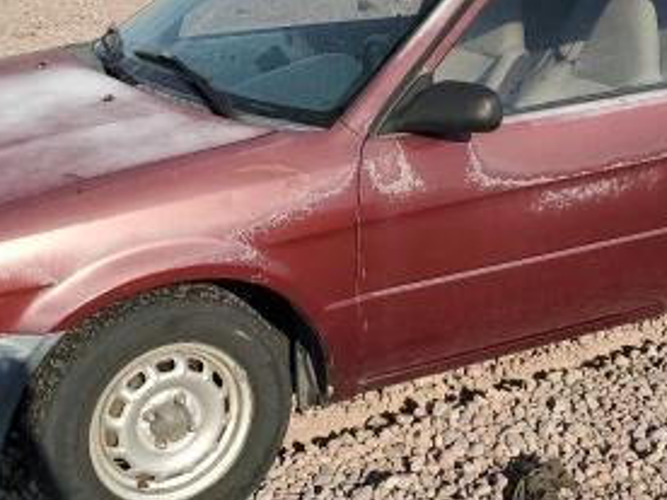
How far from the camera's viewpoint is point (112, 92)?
12.2 feet

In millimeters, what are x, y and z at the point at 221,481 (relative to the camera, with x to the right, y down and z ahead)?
(-303, 629, 3323)

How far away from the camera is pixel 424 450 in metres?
3.79

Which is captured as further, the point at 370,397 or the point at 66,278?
the point at 370,397

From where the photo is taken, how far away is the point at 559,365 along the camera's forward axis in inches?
173

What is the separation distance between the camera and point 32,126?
347 cm

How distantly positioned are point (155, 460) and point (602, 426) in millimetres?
1515

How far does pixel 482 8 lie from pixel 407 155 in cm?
54

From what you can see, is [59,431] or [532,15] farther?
[532,15]

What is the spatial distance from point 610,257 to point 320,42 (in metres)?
1.14

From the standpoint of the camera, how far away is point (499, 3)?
362cm

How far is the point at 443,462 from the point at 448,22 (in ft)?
4.37

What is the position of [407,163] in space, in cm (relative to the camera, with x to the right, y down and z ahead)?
(21, -24, 336)

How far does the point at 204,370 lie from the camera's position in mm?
3235

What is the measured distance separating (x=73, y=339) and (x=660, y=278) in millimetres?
1970

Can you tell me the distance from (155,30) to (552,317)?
5.43ft

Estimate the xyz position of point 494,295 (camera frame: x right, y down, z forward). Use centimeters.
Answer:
(49, 14, 363)

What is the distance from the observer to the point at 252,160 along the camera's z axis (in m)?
3.20

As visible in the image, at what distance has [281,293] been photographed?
325 centimetres

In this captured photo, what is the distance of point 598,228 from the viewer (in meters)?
3.75

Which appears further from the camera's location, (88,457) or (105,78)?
(105,78)
